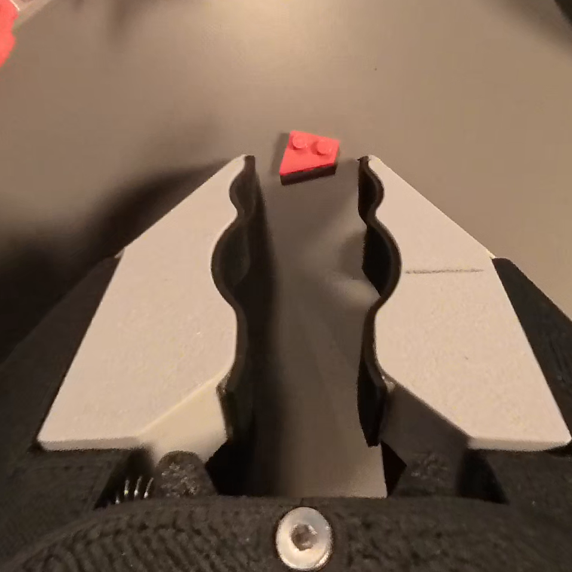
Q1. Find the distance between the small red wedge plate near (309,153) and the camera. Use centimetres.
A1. It's 14.8 cm away.

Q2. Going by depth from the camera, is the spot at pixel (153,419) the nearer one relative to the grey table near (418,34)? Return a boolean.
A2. True

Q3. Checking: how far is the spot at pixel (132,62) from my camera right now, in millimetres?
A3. Depth: 160 mm.

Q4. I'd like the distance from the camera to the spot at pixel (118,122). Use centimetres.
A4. I'd say 15.9 cm.

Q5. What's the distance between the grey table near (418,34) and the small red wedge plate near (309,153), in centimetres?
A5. roughly 5.9 cm

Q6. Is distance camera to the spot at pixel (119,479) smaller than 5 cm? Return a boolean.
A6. False

